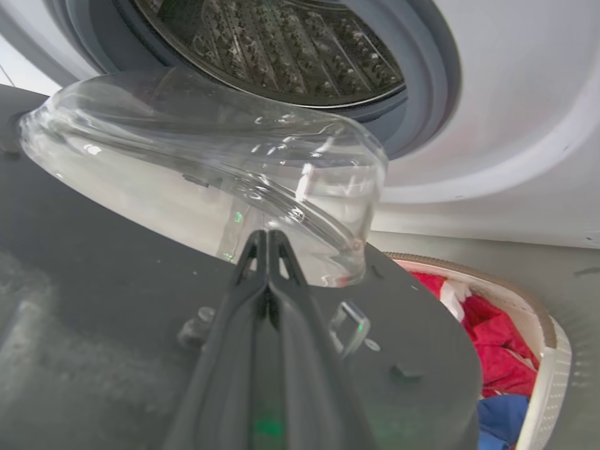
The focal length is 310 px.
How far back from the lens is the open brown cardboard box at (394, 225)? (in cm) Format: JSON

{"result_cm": null}

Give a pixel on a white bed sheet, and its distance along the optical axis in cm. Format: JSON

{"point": null, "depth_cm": null}

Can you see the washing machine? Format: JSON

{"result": true}

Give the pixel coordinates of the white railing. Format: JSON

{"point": null}

